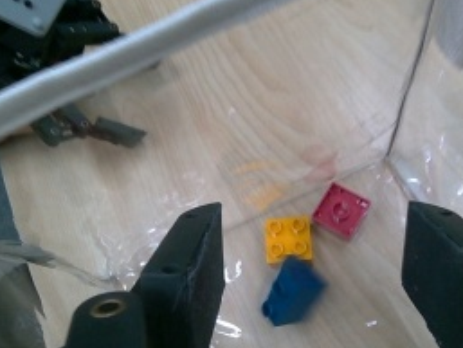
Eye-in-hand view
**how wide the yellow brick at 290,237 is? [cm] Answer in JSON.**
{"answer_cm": 3}

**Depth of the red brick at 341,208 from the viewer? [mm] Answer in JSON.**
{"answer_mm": 283}

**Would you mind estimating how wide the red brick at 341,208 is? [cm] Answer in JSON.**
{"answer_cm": 3}

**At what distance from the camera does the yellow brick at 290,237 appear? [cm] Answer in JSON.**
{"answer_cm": 27}

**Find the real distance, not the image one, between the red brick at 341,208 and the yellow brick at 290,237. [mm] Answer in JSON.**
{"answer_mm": 44}

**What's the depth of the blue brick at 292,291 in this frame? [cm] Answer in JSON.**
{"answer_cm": 26}

